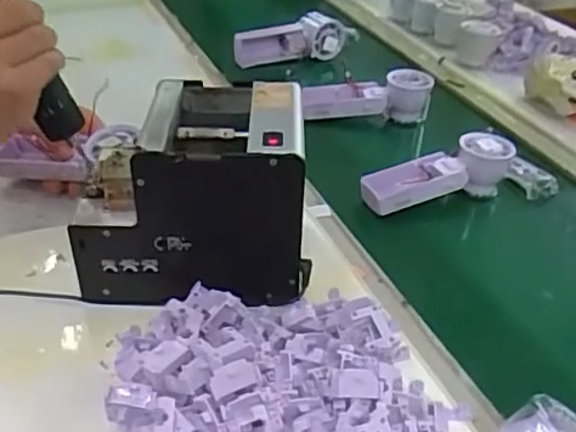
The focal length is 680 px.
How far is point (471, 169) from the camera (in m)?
0.707
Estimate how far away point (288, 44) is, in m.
1.006
